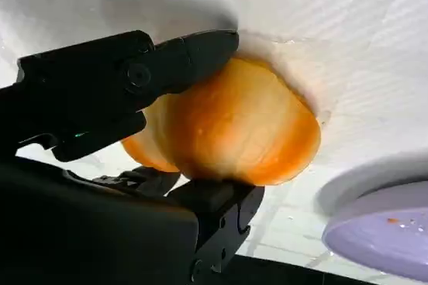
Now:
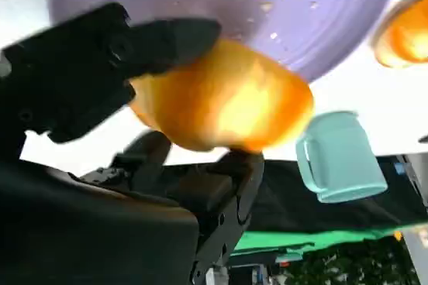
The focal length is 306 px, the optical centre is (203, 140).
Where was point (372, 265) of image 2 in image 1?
out of view
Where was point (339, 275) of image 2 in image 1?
out of view
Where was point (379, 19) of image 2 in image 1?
out of view
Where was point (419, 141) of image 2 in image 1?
out of view
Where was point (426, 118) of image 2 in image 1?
out of view
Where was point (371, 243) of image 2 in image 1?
out of view
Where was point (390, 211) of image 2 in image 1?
out of view
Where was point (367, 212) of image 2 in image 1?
out of view
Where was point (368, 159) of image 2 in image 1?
out of view
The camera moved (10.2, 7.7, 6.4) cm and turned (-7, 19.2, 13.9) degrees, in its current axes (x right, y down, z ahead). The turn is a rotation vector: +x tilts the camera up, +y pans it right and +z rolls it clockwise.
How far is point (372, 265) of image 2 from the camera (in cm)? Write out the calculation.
In image 1: out of view, so can't triangulate
Depth ≈ 342.1 cm
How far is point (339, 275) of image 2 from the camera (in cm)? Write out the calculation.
In image 1: out of view, so can't triangulate
Depth ≈ 360.1 cm
